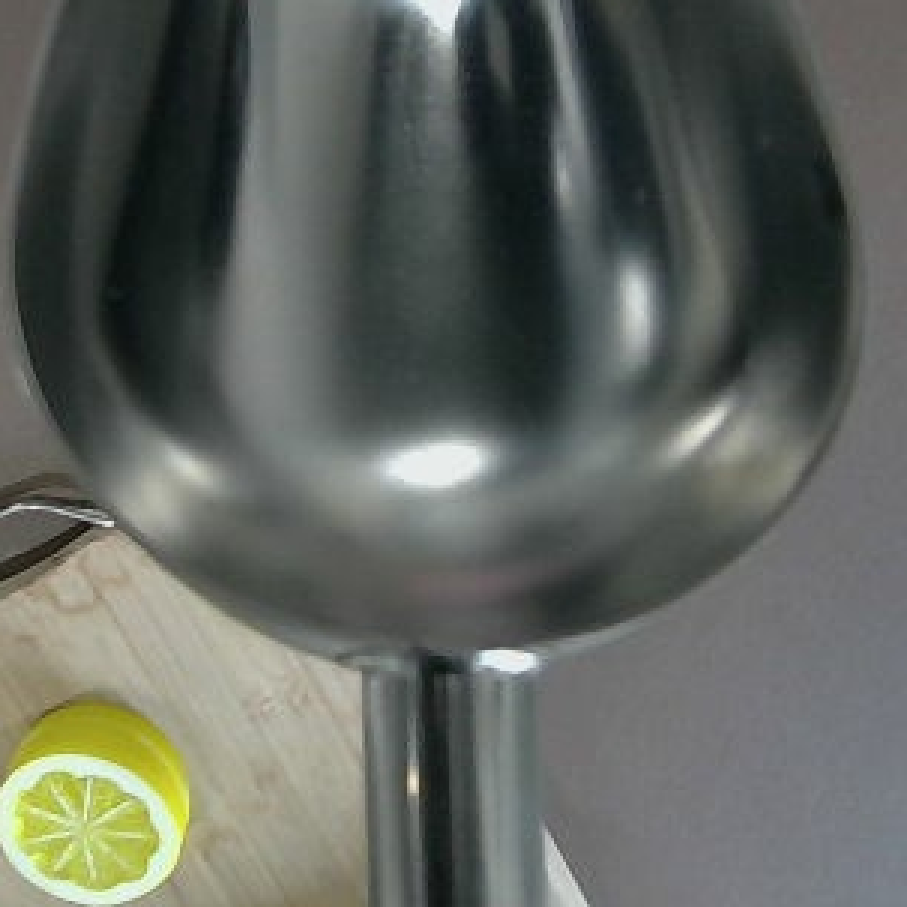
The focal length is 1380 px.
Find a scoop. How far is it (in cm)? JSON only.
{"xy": [435, 234], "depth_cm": 13.1}
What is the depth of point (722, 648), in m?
0.425
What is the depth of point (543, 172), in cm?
13.2
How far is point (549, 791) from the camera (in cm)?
45.1
